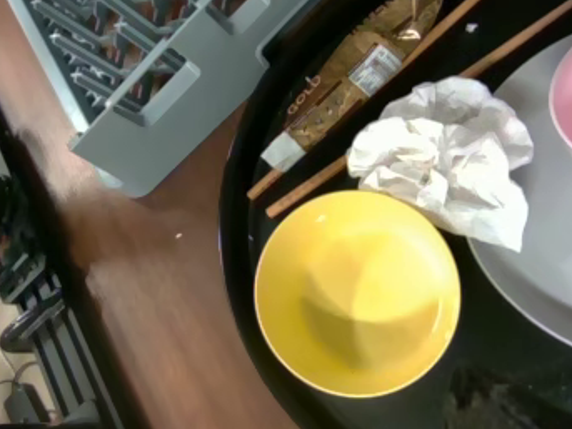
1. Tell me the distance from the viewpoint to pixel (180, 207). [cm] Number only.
45.2
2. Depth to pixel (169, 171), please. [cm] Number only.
45.7
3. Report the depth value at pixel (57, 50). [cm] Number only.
52.5
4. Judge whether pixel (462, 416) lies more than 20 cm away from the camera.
No
